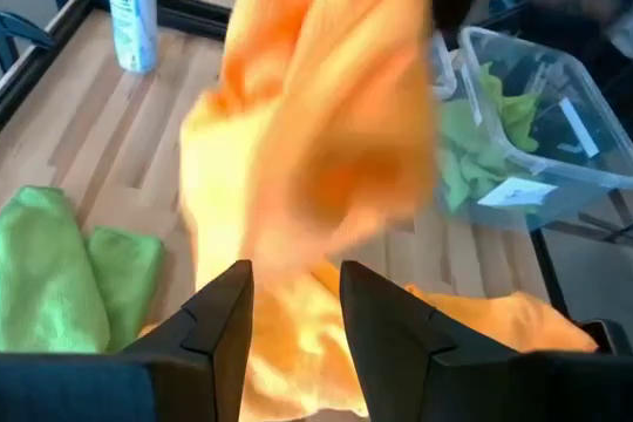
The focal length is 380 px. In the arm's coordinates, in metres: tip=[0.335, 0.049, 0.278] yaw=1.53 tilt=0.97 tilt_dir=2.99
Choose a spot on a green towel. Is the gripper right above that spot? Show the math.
Green towel: at (28, 281)
Where the gripper would land: (227, 415)
Offset right in the image: about -0.190 m
Offset up in the image: about 0.099 m
Image right, in the arm's axes = (cos(yaw), sin(yaw)) = (cos(1.53), sin(1.53)) = (0.041, 0.999)
Image up, in the arm's axes = (-sin(yaw), cos(yaw)) = (-0.999, 0.041)
Move = offset right * image right + offset up * image up = -0.190 * (0.041, 0.999) + 0.099 * (-0.999, 0.041) = (-0.107, -0.186) m
Goal = tip + move = (0.335, 0.049) + (-0.107, -0.186) = (0.228, -0.137) m
Distance to move = sqrt((-0.107)^2 + (-0.186)^2) = 0.215 m
Lined up (within 0.02 m)? 0.215 >= 0.02, so no
